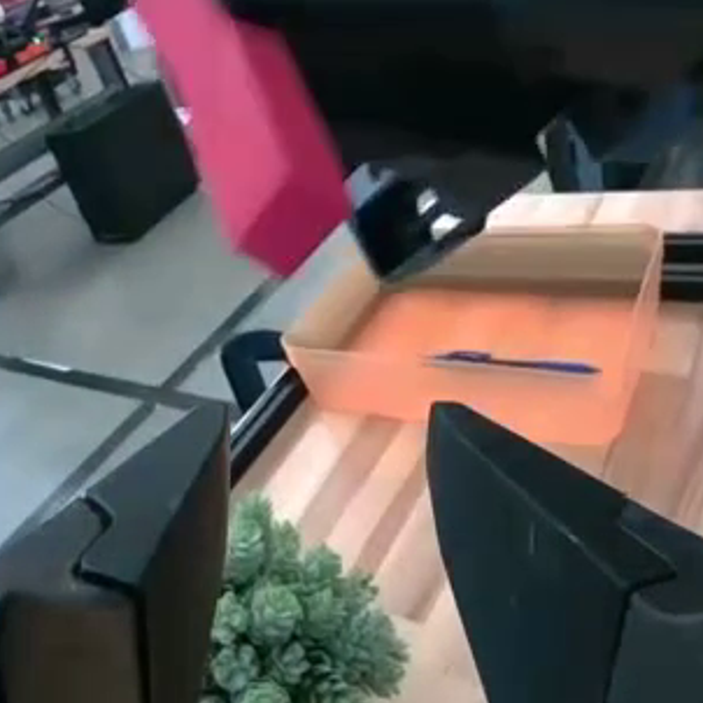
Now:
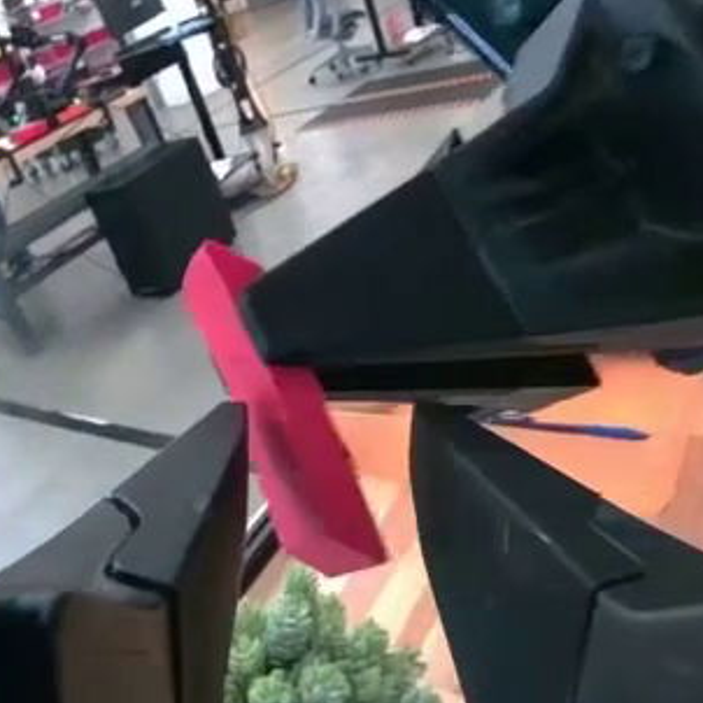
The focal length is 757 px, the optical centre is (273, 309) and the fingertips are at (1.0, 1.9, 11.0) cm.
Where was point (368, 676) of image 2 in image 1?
[320, 598]
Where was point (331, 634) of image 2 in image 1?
[284, 559]
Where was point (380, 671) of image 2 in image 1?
[332, 593]
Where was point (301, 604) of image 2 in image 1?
[254, 530]
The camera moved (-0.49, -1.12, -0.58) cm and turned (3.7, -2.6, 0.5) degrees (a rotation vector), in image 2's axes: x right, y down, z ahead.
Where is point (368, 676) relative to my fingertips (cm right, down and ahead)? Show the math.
Match in image 1: (320, 598)
Lens distortion: small
Corrected for the turn = (320, 598) rotated by (-3.7, 2.6, -0.5) degrees = (359, 656)
Parallax in y = 656 - 676 = -20 px
Pixels from centre = 656 - 309 = 347 px
Depth = (focal length * move down - pixels from centre * move ahead) / parallax = (757 * (-1.12) - 347 * (-0.58)) / (-20) = (-847.84 - (-201.26)) / (-20) = -646.58 / (-20) = 32.3 cm
Right of the camera = (x - centre x) * depth / focal length = (368 - 273) * 32.3 / 757 = 4.1 cm
Down from the camera = (y - centre y) * depth / focal length = (676 - 309) * 32.3 / 757 = 15.7 cm
From the fingertips = (right, down, depth) - fingertips = (4.1, 15.7, 32.3) - (1.0, 1.9, 11.0) = (3.1, 13.8, 21.3) cm
Between the fingers? no
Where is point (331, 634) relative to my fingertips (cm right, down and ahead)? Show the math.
Match in image 1: (284, 559)
Lens distortion: small, but there's too little parallax to triangulate reliably
Depth by eye ~ 34.2 cm
Right of the camera = (x - centre x) * depth / focal length = (331 - 273) * 34.2 / 757 = 2.6 cm
Down from the camera = (y - centre y) * depth / focal length = (634 - 309) * 34.2 / 757 = 14.7 cm
From the fingertips = (right, down, depth) - fingertips = (2.6, 14.7, 34.2) - (1.0, 1.9, 11.0) = (1.6, 12.8, 23.2) cm
Between the fingers? no
